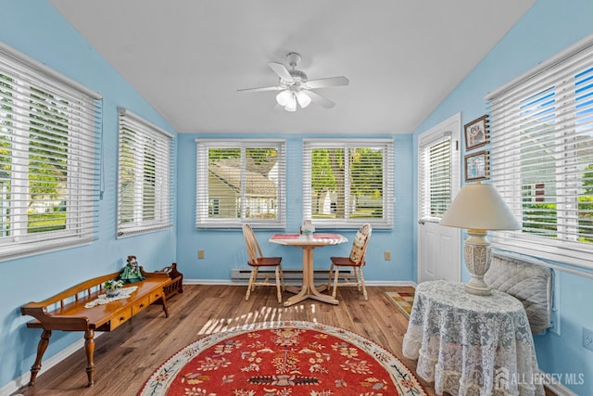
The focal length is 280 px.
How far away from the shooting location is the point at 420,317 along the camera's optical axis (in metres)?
1.96

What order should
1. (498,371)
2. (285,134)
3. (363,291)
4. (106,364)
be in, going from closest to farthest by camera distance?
(498,371)
(106,364)
(363,291)
(285,134)

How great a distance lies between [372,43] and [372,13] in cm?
31

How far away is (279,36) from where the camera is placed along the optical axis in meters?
2.30

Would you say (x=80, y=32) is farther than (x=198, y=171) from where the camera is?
No

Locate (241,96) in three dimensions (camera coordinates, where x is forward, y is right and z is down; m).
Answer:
(3.23, -0.65, -1.18)

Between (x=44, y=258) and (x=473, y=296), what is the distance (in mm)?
2999

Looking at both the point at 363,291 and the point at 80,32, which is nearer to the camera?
the point at 80,32

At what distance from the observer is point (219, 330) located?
257cm

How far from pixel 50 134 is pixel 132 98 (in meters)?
1.07

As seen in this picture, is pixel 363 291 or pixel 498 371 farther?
pixel 363 291

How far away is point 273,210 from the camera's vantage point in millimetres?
4102

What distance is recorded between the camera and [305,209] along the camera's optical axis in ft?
13.3

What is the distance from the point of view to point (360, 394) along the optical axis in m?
1.71

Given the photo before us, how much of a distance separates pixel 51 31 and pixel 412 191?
165 inches

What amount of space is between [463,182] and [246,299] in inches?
108

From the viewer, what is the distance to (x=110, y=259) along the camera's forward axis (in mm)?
2695

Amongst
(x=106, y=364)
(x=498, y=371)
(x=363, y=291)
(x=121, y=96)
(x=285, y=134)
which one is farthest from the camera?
(x=285, y=134)

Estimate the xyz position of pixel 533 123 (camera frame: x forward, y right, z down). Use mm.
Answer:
(2021, 1737, -544)

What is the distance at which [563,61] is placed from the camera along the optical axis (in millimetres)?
1761

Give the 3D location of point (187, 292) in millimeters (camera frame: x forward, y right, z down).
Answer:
(3654, -1444, 1254)

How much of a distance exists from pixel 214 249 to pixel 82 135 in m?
2.18

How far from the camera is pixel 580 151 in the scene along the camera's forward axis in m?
1.71
